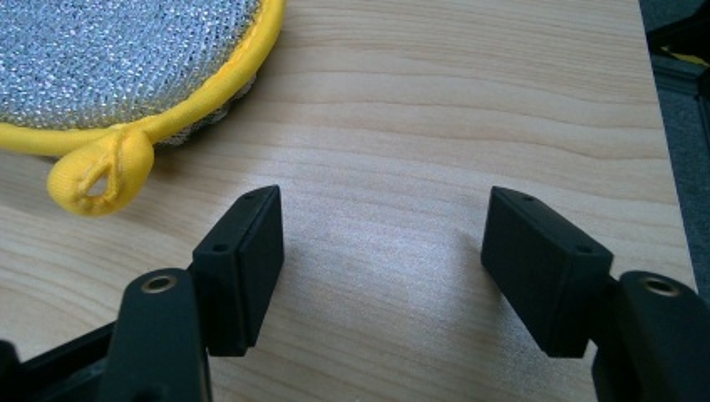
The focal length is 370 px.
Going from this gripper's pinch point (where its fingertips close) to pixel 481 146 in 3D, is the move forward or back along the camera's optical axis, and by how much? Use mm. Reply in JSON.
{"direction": "forward", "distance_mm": 18}

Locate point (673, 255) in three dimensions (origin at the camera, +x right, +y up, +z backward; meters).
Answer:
(0.099, -0.017, -0.112)

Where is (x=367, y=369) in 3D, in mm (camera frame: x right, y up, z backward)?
(4, -45, -97)

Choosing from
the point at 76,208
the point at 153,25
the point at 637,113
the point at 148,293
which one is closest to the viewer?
the point at 148,293

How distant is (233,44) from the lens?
11.7 centimetres

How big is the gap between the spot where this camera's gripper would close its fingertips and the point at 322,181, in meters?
0.026

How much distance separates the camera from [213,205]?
11.9 centimetres

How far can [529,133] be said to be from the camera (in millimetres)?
134

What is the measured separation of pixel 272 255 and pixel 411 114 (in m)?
0.080

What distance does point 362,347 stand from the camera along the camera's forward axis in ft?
0.328

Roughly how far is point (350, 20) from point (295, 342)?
0.136 metres

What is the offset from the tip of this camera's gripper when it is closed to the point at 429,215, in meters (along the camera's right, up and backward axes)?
(0.016, 0.002, -0.006)

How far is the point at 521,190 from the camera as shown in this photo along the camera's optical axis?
0.403 feet

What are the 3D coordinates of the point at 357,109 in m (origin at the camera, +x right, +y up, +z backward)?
(0.001, 0.034, -0.138)

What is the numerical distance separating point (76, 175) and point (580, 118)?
6.48 inches

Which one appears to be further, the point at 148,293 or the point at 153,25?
the point at 153,25

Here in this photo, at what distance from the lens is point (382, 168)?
12.6 centimetres

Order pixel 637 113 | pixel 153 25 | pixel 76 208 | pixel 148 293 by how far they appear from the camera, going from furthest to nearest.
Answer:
1. pixel 637 113
2. pixel 153 25
3. pixel 76 208
4. pixel 148 293

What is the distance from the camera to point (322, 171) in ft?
0.411

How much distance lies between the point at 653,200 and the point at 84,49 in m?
0.189

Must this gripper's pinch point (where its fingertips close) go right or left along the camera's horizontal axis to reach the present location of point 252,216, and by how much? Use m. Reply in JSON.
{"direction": "left", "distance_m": 0.031}

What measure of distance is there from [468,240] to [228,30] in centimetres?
10.2

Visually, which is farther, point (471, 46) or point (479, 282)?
point (471, 46)

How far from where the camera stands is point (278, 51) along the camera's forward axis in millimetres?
153

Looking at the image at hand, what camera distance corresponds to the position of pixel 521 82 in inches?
5.71

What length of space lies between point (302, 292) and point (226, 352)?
39mm

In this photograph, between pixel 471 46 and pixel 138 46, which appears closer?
pixel 138 46
